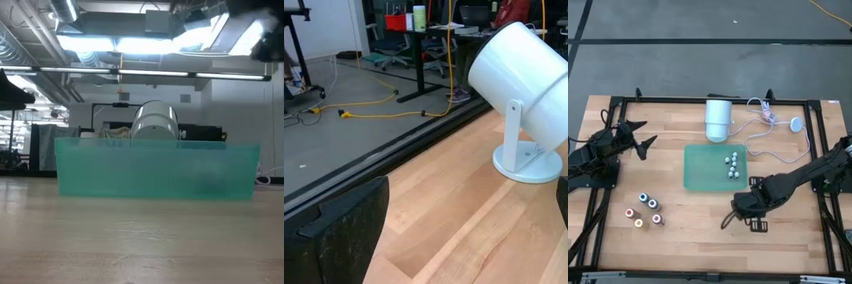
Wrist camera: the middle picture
Move the jaws to point at the white cylinder at [532, 83]: how far each way?
A) left: 83 mm; down: 21 mm B) left: 83 mm; up: 21 mm C) right: 83 mm; up: 21 mm D) right: 83 mm; down: 21 mm
C
In this picture, how far from the camera is the white cylinder at [532, 83]?
A) 626 mm B) 297 mm C) 1319 mm D) 141 mm
B
